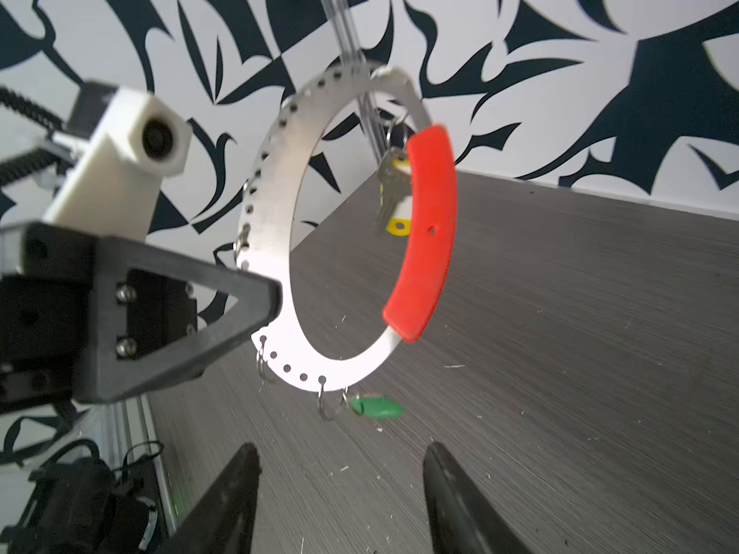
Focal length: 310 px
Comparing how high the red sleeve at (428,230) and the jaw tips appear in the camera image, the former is higher.
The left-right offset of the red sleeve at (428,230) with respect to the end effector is 3.6 cm right.
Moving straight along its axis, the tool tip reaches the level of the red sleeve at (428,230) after 5.6 cm.
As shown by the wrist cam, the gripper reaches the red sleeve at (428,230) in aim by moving up.
